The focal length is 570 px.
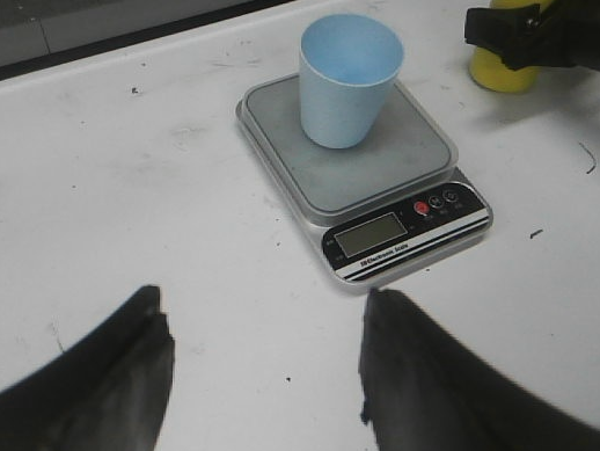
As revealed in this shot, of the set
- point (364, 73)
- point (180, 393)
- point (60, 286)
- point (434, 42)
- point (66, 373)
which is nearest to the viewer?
point (66, 373)

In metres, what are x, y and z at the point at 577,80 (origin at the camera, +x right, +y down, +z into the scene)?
(0.280, -0.147, 0.586)

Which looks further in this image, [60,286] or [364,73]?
[364,73]

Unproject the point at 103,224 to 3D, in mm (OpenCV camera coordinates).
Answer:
(-153, -1, 439)

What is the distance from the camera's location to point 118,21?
0.529m

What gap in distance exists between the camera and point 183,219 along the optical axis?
44.8 cm

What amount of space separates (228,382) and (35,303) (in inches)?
5.83

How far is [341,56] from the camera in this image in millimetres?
436

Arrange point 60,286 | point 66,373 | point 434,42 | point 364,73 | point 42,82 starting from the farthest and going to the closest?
point 434,42 → point 42,82 → point 364,73 → point 60,286 → point 66,373

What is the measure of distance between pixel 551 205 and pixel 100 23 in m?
0.437

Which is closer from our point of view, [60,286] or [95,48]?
[60,286]

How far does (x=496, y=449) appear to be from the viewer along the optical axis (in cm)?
7.2

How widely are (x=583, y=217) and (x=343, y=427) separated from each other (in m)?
0.275

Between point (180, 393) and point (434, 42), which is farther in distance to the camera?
point (434, 42)

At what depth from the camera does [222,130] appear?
0.503 metres

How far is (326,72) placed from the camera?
439 mm

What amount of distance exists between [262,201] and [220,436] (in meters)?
0.184

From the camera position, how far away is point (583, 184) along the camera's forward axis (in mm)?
511

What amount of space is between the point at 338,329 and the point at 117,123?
0.866 feet

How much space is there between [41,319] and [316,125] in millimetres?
242

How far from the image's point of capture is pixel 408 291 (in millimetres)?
435

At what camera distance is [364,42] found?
16.77 inches

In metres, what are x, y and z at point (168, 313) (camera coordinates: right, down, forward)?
(-0.094, 0.063, 0.405)
